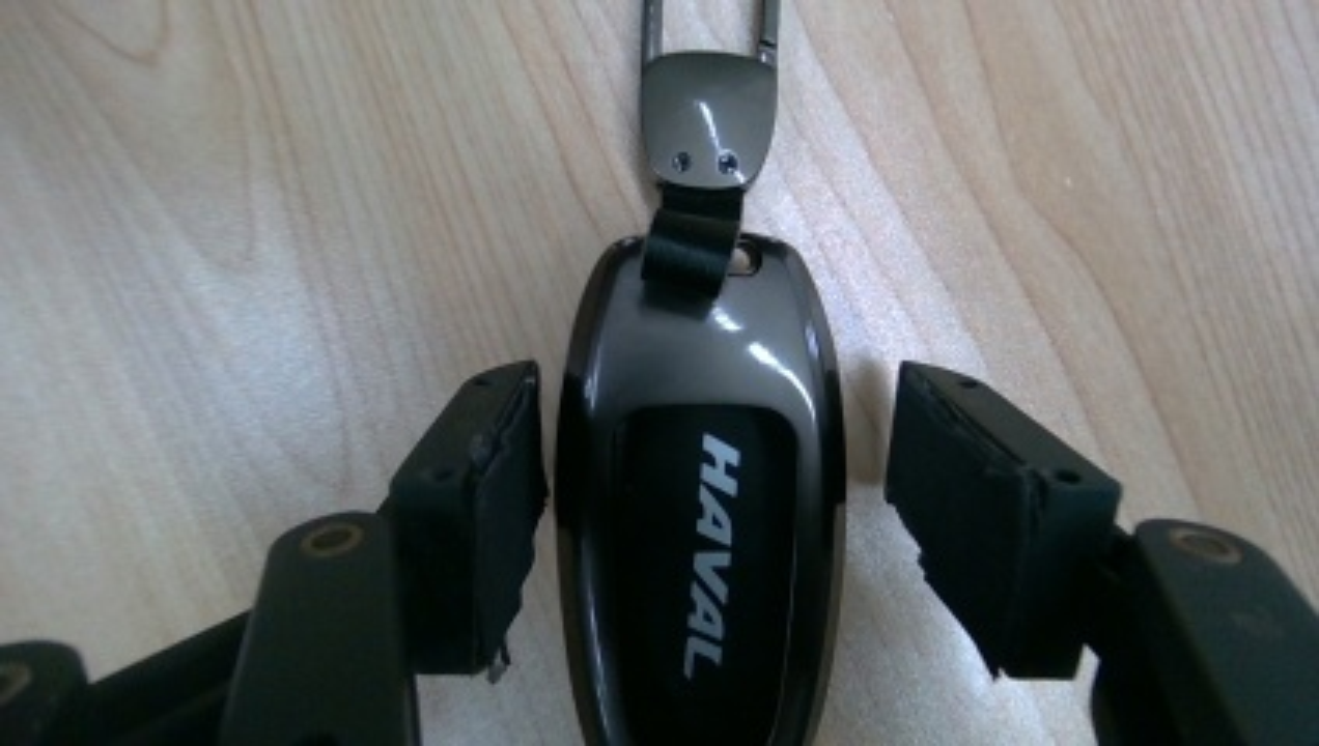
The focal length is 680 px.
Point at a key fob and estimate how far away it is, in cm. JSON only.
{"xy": [701, 470], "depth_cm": 7.9}
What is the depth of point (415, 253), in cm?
11.0
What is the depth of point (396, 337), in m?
0.11
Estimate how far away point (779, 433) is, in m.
0.08
